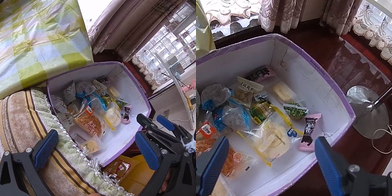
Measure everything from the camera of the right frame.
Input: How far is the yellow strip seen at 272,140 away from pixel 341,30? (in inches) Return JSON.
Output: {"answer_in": 55.0}
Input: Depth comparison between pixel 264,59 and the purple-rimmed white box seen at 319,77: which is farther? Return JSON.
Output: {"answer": "pixel 264,59"}
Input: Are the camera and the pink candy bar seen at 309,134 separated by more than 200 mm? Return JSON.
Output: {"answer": true}
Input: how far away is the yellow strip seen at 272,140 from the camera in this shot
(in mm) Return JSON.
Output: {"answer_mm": 258}
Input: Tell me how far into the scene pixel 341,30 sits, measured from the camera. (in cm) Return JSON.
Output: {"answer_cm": 132.8}
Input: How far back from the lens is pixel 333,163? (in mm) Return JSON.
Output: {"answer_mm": 83}
